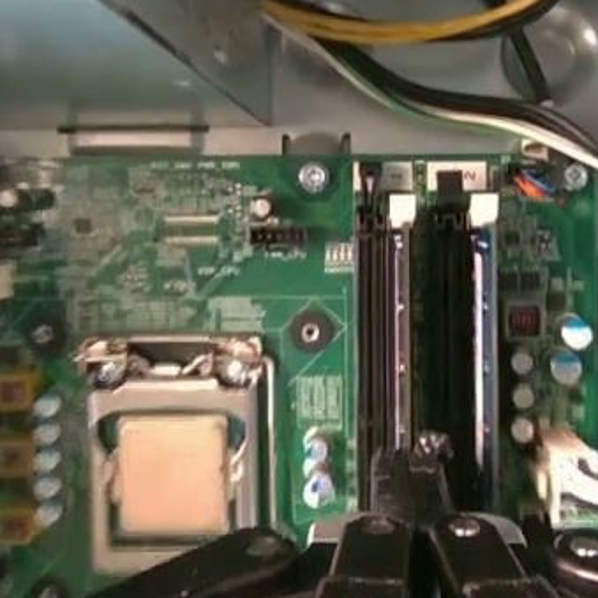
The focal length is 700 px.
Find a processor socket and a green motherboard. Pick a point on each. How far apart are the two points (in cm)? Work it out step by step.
Processor socket: at (170, 470), depth ≈ 18.9 cm
Green motherboard: at (210, 251), depth ≈ 19.5 cm
Difference across the image ≈ 6.0 cm
Depth difference = 19.5 − 18.9 = 0.6 cm
Total distance = √(difference across the image² + depth difference²) = √(6.0² + 0.6²) = 6.0 cm
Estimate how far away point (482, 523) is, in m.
0.107
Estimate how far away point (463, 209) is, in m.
0.181
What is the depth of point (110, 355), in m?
0.192
